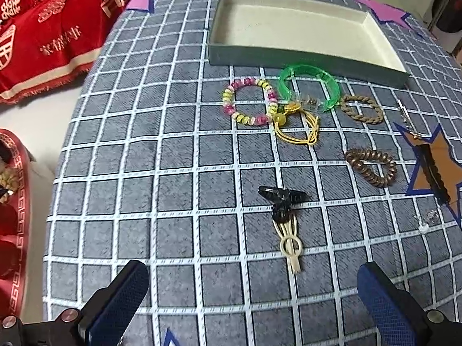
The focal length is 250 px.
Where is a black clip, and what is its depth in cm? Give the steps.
Position in the image: (283, 198)
Endpoints: (279, 223), (284, 189)
Size in pixels = sqrt((284 - 279)^2 + (223 - 189)^2) = 34 px
True size ≈ 3.0 cm
Depth = focal length * true size / size in pixels = 250 * 3.0 / 34 = 22.1 cm
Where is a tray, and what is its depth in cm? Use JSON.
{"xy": [267, 30], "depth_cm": 33.7}
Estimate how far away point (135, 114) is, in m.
0.258
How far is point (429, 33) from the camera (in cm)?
44.6
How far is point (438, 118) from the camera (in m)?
0.300
